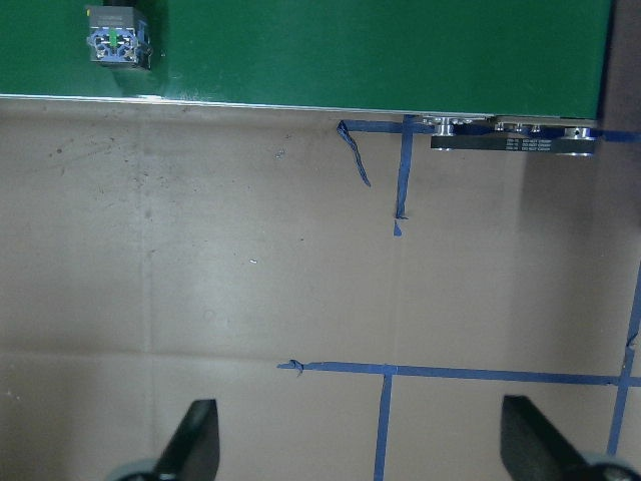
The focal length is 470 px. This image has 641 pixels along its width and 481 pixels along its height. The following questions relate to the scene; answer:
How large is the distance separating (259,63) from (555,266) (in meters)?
0.33

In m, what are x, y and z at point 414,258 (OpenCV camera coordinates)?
(0.089, 0.017, 0.453)

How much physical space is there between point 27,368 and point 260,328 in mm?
250

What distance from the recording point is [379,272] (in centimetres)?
45.6

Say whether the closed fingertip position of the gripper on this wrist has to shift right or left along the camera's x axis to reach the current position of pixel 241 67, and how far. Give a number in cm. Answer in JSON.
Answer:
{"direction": "left", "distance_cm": 7.4}

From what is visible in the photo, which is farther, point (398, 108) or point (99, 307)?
point (99, 307)

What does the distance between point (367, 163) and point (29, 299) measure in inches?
14.35

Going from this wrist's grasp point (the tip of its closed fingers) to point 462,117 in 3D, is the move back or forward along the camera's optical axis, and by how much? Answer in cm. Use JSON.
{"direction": "forward", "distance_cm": 20.1}

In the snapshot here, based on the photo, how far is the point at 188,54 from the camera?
0.36 m

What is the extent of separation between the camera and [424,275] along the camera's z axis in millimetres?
456

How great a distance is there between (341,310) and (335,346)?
3.8 cm

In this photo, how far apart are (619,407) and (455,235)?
0.25m

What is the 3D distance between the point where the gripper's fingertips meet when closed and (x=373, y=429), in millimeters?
356

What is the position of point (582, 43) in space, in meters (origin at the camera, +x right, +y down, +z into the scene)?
(0.195, -0.148, 0.348)

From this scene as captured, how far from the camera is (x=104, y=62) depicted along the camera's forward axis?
1.134 ft

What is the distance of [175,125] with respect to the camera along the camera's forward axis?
0.44 m

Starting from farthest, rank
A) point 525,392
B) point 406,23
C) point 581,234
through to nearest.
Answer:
point 525,392 → point 581,234 → point 406,23

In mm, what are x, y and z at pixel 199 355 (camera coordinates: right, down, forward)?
(-126, 117, 477)

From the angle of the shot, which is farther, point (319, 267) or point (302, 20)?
point (319, 267)

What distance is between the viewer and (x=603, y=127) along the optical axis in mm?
426

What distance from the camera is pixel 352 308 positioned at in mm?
463

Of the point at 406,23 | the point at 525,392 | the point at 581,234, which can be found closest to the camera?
the point at 406,23

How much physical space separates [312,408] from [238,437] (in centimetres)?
8.6

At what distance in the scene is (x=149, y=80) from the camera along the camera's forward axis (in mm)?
361

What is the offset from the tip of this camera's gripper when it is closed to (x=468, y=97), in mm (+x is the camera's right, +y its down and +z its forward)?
(99, -167, 196)

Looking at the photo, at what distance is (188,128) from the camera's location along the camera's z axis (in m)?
0.44

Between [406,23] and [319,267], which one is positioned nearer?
[406,23]
